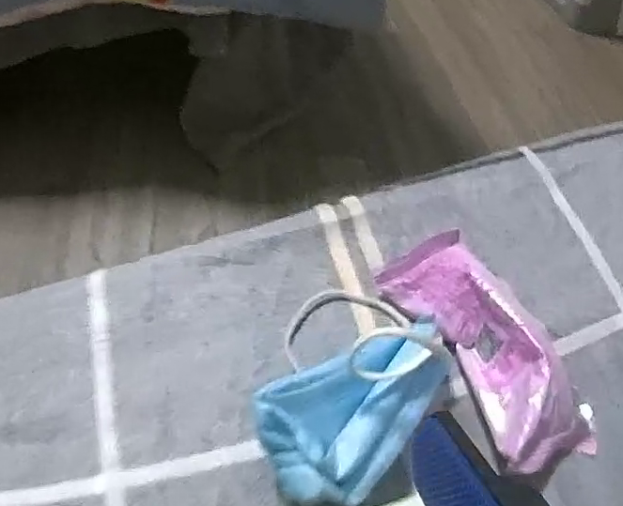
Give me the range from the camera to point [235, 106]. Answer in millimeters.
Somewhere near 652 millimeters.
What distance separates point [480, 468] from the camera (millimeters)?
It's 94 millimeters away.
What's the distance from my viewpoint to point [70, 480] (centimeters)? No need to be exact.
20 centimeters, roughly.
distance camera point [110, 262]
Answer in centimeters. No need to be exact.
57 centimeters or so.
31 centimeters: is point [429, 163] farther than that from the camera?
Yes.
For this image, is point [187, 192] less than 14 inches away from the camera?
No.
